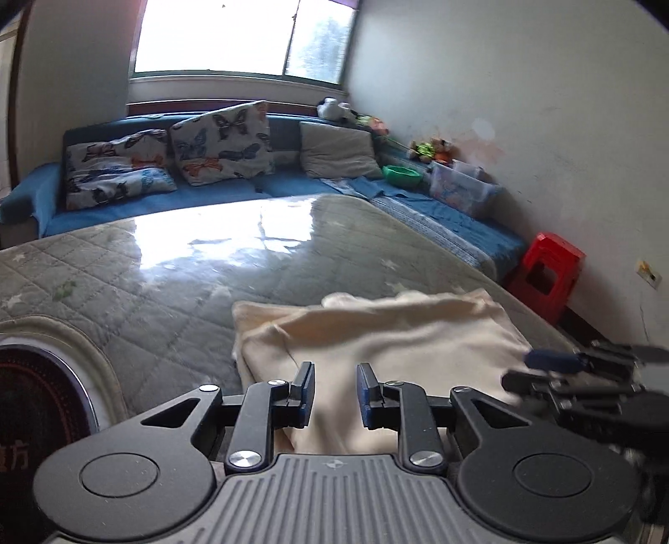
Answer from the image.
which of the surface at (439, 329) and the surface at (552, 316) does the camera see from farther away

the surface at (552, 316)

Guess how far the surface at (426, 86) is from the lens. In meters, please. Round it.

approx. 2.0 meters

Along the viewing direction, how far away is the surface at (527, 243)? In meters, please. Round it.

approx. 1.6 meters

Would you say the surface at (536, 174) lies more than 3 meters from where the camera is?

no

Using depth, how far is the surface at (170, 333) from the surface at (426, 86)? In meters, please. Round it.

approx. 2.6 meters

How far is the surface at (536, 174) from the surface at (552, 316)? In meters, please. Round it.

approx. 0.9 meters

